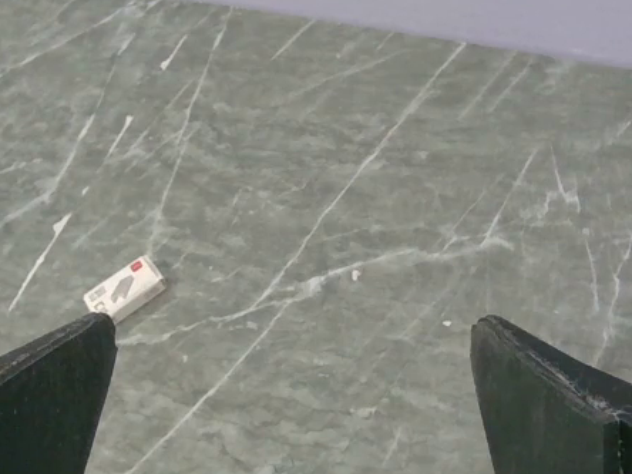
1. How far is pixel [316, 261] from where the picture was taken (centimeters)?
47.9cm
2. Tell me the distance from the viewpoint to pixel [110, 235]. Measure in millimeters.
521mm
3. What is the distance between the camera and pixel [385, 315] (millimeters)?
448mm
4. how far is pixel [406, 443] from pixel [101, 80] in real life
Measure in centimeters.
45.6cm
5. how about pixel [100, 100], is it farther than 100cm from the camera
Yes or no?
No
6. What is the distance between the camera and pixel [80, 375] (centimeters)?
12.8cm
